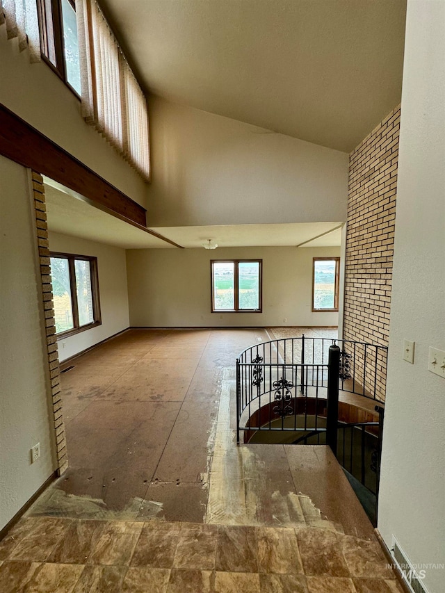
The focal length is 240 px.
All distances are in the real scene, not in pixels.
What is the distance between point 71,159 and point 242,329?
219 inches

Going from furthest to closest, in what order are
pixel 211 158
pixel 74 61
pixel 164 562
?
1. pixel 211 158
2. pixel 74 61
3. pixel 164 562

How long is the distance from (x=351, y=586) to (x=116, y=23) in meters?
4.96

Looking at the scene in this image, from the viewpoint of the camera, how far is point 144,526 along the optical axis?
1523mm

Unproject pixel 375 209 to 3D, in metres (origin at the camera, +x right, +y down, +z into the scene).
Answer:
(1.93, -1.10, 3.02)

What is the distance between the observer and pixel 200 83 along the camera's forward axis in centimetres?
313

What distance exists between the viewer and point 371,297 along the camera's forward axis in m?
3.14

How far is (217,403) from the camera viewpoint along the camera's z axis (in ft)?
9.87

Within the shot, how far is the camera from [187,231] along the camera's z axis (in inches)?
171

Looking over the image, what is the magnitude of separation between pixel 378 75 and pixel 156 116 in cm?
301

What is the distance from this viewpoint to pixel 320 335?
610 centimetres

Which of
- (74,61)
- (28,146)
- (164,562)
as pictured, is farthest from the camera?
(74,61)

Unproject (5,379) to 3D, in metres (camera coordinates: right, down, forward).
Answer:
(-1.34, 0.52, 1.47)

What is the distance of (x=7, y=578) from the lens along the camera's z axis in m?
1.27

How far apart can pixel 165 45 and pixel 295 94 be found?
5.14 feet

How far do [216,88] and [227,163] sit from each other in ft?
2.90

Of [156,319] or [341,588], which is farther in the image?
[156,319]

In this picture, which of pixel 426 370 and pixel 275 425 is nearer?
pixel 426 370

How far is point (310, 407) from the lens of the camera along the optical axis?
3482mm

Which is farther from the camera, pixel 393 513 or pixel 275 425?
pixel 275 425

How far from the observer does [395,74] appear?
2.24 metres

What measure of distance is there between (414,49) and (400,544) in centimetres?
259

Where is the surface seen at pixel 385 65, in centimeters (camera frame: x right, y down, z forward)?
(151, -213, 220)
